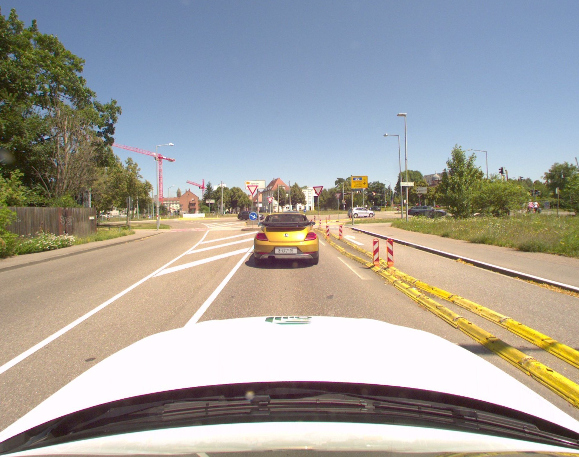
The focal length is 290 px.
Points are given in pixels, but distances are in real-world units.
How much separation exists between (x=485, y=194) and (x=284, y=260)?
21.6 m

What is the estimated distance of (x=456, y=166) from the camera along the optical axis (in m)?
23.2

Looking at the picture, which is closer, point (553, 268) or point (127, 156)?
point (553, 268)

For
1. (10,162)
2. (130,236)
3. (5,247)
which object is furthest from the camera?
(130,236)

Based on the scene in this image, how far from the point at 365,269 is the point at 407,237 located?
7.40 m

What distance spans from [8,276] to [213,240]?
8413 mm

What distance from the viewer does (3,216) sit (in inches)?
422

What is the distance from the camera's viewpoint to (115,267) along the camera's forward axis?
8684 mm

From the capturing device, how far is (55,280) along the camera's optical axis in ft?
23.6

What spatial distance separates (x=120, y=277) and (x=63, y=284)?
3.76 feet

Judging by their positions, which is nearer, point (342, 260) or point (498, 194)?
point (342, 260)

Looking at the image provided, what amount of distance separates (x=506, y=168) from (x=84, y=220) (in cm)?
4548

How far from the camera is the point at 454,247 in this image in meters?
9.90

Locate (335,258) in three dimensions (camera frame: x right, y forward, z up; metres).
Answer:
(1.40, 8.86, -0.90)

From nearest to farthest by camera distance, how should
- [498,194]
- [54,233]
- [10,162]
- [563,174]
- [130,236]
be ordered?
[54,233], [10,162], [130,236], [498,194], [563,174]

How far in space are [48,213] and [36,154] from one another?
183 inches

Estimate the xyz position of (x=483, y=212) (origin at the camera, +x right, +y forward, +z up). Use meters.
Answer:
(15.41, 23.04, 1.29)

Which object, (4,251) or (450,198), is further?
(450,198)

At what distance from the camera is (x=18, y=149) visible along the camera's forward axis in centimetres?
1651

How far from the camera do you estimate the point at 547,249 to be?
835 centimetres

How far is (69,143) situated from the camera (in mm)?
17355

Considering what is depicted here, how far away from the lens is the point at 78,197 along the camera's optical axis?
18756 millimetres

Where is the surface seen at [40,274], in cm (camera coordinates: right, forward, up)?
(-710, 813, -127)
